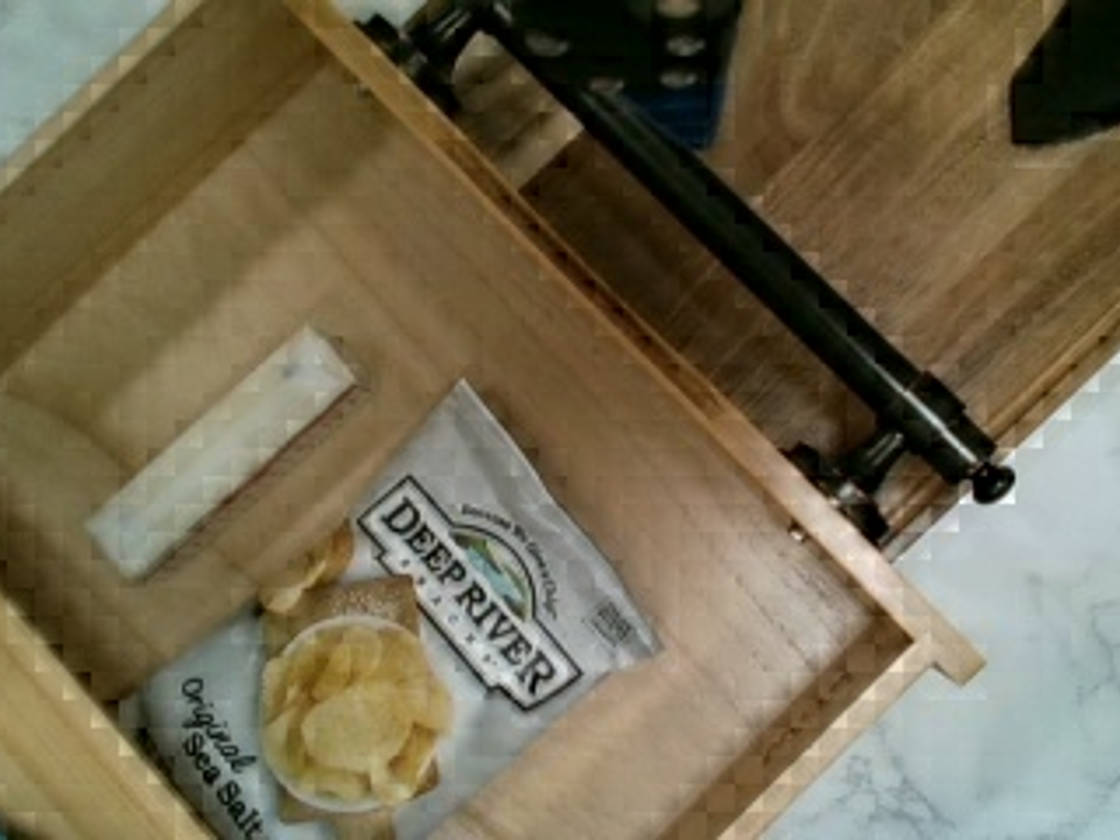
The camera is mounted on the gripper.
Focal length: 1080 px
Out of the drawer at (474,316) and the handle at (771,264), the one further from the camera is the drawer.
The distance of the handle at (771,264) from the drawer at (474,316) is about 13.4 centimeters.
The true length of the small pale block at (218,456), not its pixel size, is 11.7 centimeters.
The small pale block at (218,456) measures 3.1 centimeters across.
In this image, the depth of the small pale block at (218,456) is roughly 41.6 centimeters.
